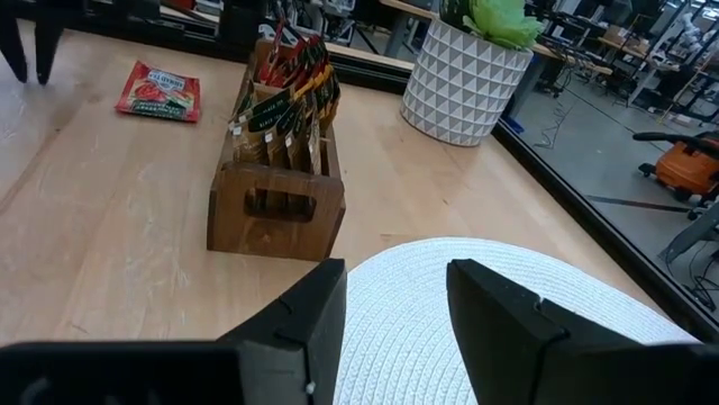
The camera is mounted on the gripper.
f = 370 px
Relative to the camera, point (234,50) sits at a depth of 456 millimetres.
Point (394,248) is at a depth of 273 millimetres.
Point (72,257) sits 193 millimetres from the camera.
